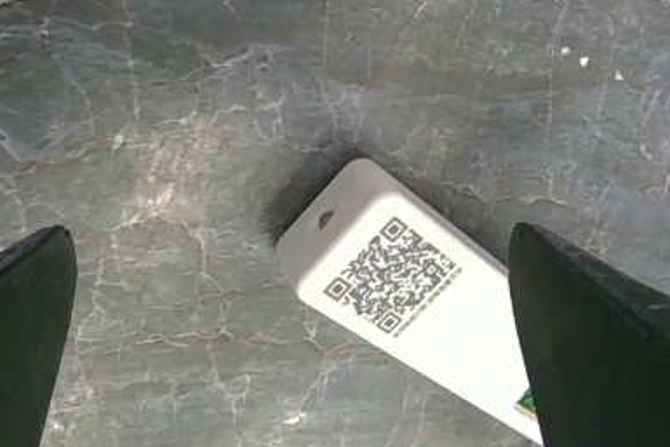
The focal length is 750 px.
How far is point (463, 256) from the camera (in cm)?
18.8
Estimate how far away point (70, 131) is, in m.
0.165
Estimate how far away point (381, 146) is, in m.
0.192
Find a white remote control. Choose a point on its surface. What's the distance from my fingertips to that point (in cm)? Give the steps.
Where the fingertips would meet: pixel (289, 246), depth ≈ 14.9 cm
White remote control: pixel (387, 270), depth ≈ 18.1 cm
Forward = object depth - fingertip depth = 18.1 - 14.9 = 3.2 cm
Right of the fingertips ≈ 2.3 cm
Down from the fingertips ≈ 1.0 cm
Distance = sqrt(forward^2 + right^2 + down^2) = sqrt(3.2^2 + 2.3^2 + 1.0^2) = 4.1 cm
